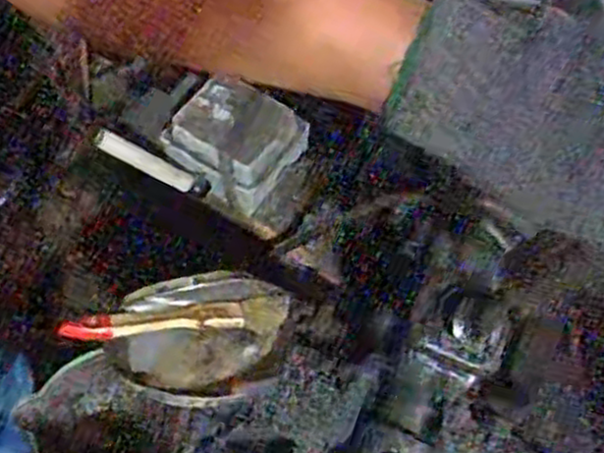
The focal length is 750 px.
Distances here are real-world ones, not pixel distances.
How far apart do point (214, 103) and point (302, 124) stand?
9.5cm

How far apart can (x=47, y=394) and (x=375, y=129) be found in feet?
1.277

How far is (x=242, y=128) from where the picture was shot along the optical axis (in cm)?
80.7

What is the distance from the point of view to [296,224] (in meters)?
0.800

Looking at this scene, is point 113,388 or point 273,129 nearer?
point 113,388

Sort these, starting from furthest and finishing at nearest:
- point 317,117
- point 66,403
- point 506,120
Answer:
point 317,117, point 506,120, point 66,403

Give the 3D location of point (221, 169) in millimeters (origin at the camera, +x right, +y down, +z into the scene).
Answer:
(-83, -59, 780)

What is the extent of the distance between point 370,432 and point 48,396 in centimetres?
26.9

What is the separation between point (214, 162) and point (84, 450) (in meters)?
0.310

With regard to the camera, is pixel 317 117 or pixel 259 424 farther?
pixel 317 117

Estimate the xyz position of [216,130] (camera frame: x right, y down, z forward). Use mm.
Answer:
(-93, -104, 815)

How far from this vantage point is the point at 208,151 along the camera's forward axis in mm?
773

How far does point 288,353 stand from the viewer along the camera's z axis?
2.114 ft

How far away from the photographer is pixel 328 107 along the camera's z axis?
2.475 feet

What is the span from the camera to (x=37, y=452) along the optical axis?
1.987 feet

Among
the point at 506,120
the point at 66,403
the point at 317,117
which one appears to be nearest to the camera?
the point at 66,403

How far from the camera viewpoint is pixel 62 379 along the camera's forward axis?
621mm

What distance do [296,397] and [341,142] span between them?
270mm

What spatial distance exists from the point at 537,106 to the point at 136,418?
1.426 feet

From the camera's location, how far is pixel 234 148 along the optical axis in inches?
32.41

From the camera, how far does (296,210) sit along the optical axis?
79.7 cm

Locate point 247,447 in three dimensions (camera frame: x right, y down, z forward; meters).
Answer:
(-0.047, 0.187, 0.637)
